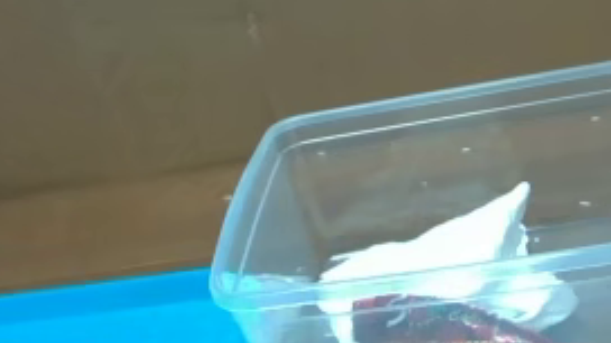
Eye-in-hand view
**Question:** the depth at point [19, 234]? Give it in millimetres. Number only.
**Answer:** 641

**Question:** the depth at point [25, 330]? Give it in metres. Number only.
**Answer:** 0.490

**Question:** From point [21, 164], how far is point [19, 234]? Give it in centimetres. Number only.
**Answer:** 9.2

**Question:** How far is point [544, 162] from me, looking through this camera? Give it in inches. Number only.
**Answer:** 17.2

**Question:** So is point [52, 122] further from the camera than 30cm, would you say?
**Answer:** Yes.

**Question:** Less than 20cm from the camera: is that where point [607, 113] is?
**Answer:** No.

